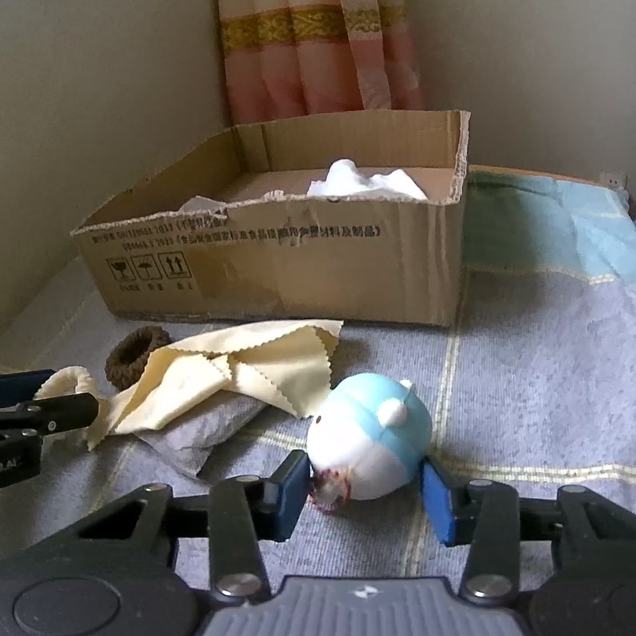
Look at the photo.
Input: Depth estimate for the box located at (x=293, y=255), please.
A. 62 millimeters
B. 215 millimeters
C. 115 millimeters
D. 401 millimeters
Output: B
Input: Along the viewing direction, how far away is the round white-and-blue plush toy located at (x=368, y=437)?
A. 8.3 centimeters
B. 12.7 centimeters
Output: B
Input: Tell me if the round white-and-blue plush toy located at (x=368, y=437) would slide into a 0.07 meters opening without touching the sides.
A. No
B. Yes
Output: B
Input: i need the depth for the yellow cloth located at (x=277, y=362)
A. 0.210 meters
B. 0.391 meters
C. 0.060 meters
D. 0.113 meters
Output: A
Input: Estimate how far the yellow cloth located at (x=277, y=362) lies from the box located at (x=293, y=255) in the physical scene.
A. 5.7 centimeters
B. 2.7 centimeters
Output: A
